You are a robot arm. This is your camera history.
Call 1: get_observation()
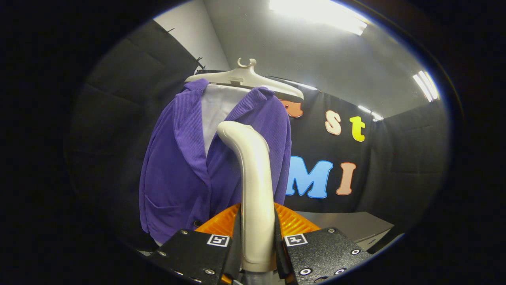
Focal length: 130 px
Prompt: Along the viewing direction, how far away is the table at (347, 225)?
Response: Approx. 13.1 inches.

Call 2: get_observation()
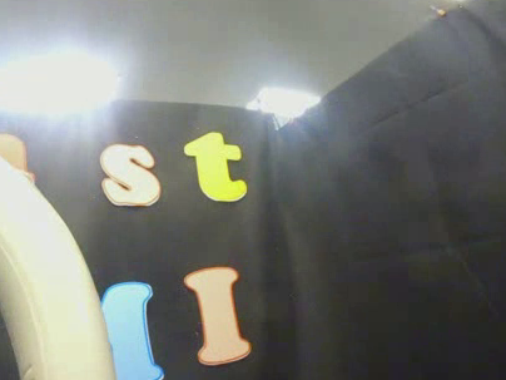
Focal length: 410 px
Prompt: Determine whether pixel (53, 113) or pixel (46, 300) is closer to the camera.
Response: Pixel (46, 300).

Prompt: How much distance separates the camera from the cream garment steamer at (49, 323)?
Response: Approx. 4.2 inches.

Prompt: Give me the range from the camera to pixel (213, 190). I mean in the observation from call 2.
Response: Approx. 50.0 inches.

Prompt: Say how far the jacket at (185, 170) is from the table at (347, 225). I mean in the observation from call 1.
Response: Approx. 24.2 inches.

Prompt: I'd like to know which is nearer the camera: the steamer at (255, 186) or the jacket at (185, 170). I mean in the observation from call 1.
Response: The steamer.

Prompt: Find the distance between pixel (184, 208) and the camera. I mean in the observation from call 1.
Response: Approx. 9.1 inches.

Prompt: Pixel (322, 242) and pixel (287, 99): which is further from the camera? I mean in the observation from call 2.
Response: Pixel (287, 99).

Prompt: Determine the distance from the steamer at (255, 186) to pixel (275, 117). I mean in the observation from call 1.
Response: Approx. 8.4 inches.

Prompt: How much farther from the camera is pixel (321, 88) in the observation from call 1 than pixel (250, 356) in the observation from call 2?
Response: 57.6 inches.

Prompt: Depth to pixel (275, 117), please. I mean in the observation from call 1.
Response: Approx. 11.3 inches.

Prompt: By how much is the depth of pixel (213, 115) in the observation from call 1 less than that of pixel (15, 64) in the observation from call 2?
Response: 94.8 inches.

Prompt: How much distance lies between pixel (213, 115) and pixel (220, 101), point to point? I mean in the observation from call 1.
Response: Approx. 1.9 inches.

